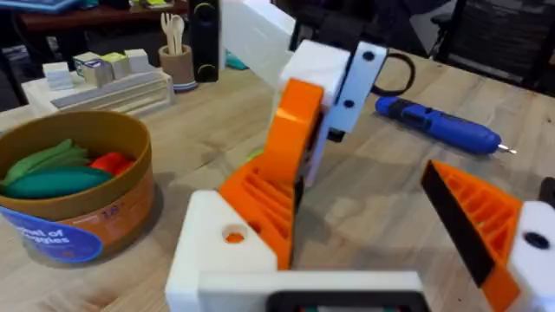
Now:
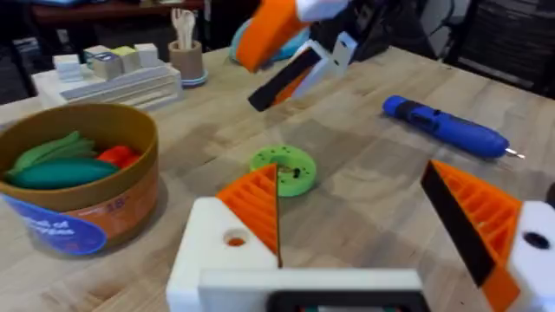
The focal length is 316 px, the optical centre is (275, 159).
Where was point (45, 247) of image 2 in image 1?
[41, 256]
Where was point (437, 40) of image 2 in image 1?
[427, 38]
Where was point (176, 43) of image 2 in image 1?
[166, 48]
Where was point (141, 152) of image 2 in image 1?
[135, 158]
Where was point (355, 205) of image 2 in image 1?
[351, 205]
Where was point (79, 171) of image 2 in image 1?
[72, 179]
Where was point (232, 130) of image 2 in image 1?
[226, 133]
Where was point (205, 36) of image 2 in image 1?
[194, 41]
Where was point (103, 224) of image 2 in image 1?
[98, 232]
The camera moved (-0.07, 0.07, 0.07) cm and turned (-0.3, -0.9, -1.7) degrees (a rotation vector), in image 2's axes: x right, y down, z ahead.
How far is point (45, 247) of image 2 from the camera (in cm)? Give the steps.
Match in image 1: (41, 256)
Lens distortion: small
With the camera's turn undone = (41, 256) rotated by (0.3, 0.9, 1.7) degrees = (46, 246)
Parallax in x = 46 − 45 = 1 px, too small to triangulate
Depth by eye ≈ 31.0 cm
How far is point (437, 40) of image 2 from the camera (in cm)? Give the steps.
Match in image 1: (427, 38)
Lens distortion: small
With the camera's turn undone = (427, 38) rotated by (0.3, 0.9, 1.7) degrees = (437, 40)
Parallax in x = 437 − 437 = 0 px, too small to triangulate
Depth by eye ≈ 211.2 cm
